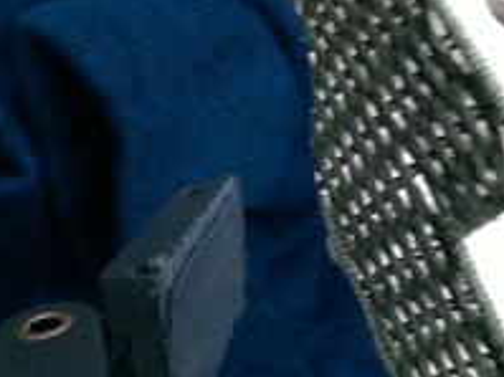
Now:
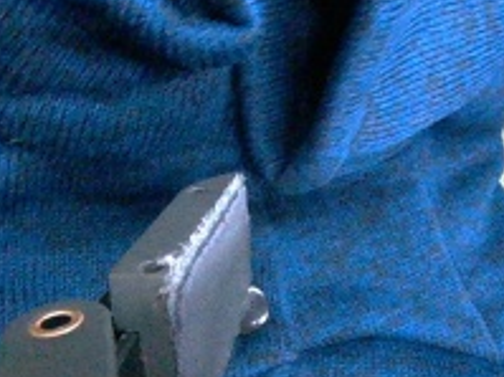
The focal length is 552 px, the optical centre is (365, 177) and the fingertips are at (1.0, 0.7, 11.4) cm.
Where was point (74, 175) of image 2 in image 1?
out of view
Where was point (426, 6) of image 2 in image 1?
[202, 128]
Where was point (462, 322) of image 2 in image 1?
[291, 375]
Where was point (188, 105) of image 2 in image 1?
[7, 235]
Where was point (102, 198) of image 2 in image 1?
out of view
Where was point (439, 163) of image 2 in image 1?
[264, 245]
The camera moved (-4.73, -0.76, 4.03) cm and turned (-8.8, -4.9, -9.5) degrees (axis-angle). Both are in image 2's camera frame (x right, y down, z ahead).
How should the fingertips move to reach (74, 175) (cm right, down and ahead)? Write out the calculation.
Match in image 1: out of view, so can't triangulate
Depth by eye ~ 12.3 cm
Right of the camera = (x - centre x) * depth / focal length = (74 - 365) * 12.3 / 552 = -6.5 cm
Down from the camera = (y - centre y) * depth / focal length = (175 - 177) * 12.3 / 552 = 0.0 cm
From the fingertips = (right, down, depth) - fingertips = (-6.5, 0.0, 12.3) - (1.0, 0.7, 11.4) = (-7.5, -0.7, 0.9) cm
If I closed now, would that point be between the fingertips? no
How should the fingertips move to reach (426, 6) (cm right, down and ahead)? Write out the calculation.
Match in image 1: (202, 128)
Lens distortion: small
Without the rotation = (202, 128) rotated by (8.8, 4.9, 9.5) degrees = (265, 20)
Parallax in x = 265 - 426 = -161 px
Pixels from centre = 265 - 365 = -100 px
Depth = (focal length * move right - pixels from centre * move ahead) / parallax = (552 * (-4.73) - (-100) * 4.03) / (-161) = (-2610.96 - (-403)) / (-161) = -2207.96 / (-161) = 13.7 cm
Right of the camera = (x - centre x) * depth / focal length = (426 - 365) * 13.7 / 552 = 1.5 cm
Down from the camera = (y - centre y) * depth / focal length = (6 - 177) * 13.7 / 552 = -4.2 cm
From the fingertips = (right, down, depth) - fingertips = (1.5, -4.2, 13.7) - (1.0, 0.7, 11.4) = (0.5, -4.9, 2.3) cm
If I closed now, would that point be between the fingertips? no
